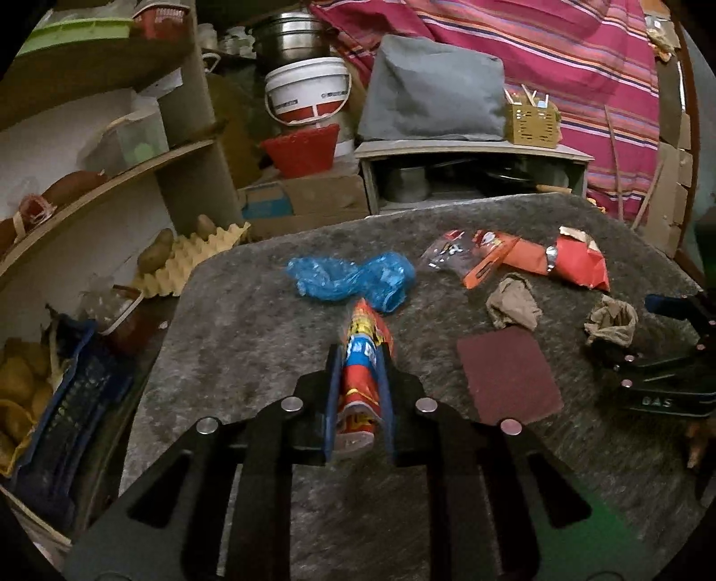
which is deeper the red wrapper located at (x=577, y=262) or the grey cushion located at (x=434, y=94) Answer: The grey cushion is farther.
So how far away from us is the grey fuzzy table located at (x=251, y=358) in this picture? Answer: Around 24 cm.
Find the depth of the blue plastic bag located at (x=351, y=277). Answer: 28 cm.
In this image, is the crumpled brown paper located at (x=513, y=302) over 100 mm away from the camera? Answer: yes
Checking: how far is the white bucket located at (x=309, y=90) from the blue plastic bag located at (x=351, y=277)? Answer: Around 80 cm, point to point.
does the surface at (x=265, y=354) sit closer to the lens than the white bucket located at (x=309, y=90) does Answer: yes
